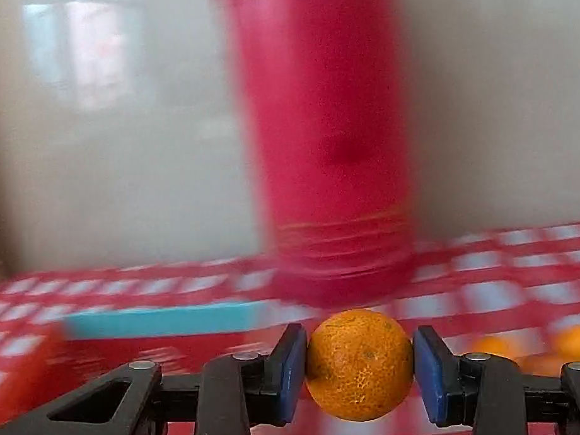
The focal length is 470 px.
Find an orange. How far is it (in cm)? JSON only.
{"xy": [359, 360], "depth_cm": 12.7}
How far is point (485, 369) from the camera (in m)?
0.10
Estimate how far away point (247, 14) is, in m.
0.32
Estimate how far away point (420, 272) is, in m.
0.42
